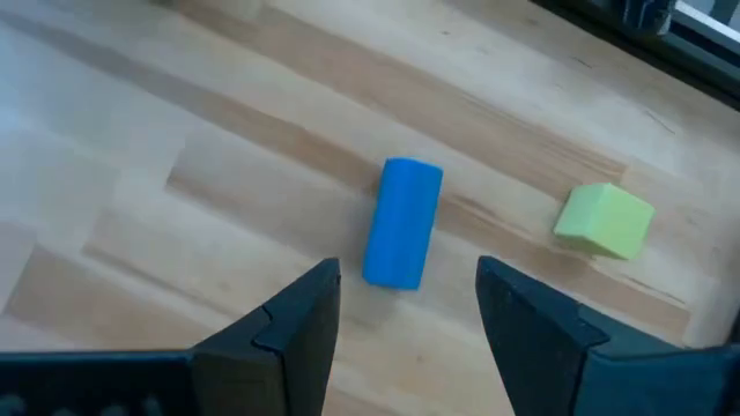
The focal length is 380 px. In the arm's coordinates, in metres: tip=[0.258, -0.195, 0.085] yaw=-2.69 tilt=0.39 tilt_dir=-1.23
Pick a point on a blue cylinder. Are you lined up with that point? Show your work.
Blue cylinder: at (397, 249)
Spot straight below the gripper: (394, 252)
Offset right in the picture ≈ 0.001 m
Offset up in the picture ≈ 0.002 m
Picture right, in the arm's axes = (cos(yaw), sin(yaw)) = (cos(-2.69), sin(-2.69)) = (-0.900, -0.436)
Picture up, in the arm's axes = (-sin(yaw), cos(yaw)) = (0.436, -0.900)
Move = offset right × picture right + offset up × picture up = 0.001 × (-0.900, -0.436) + 0.002 × (0.436, -0.900) = (0.000, -0.002) m
New position = tip + move = (0.258, -0.195) + (0.000, -0.002) = (0.258, -0.197) m
Length of the move = √(0.000² + (-0.002)²) = 0.002 m
Lined up (within 0.02 m)? 0.002 < 0.02, so yes
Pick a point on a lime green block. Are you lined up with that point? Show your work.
Lime green block: at (602, 224)
Spot straight below the gripper: (394, 252)
Offset right in the picture ≈ 0.104 m
Offset up in the picture ≈ 0.014 m
Picture right, in the arm's axes = (cos(yaw), sin(yaw)) = (cos(-2.69), sin(-2.69)) = (-0.900, -0.436)
Picture up, in the arm's axes = (-sin(yaw), cos(yaw)) = (0.436, -0.900)
Move = offset right × picture right + offset up × picture up = 0.104 × (-0.900, -0.436) + 0.014 × (0.436, -0.900) = (-0.087, -0.058) m
New position = tip + move = (0.258, -0.195) + (-0.087, -0.058) = (0.171, -0.253) m
Length of the move = √((-0.087)² + (-0.058)²) = 0.105 m
Lined up (within 0.02 m)? 0.105 ≥ 0.02, so no
